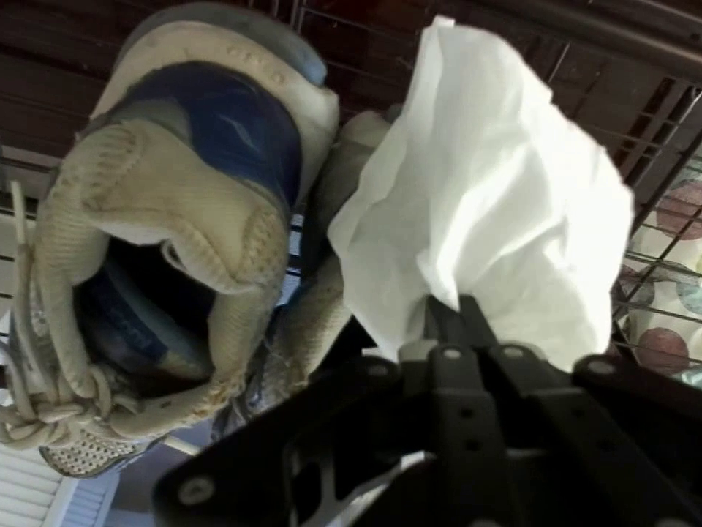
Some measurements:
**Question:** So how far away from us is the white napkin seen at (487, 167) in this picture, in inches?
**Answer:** 6.0 inches

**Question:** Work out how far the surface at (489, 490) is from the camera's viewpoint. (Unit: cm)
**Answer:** 7.6 centimeters

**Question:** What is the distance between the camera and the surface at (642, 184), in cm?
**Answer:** 60.2 centimeters

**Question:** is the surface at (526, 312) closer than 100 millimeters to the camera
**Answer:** no

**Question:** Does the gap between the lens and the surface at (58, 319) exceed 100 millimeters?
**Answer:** yes

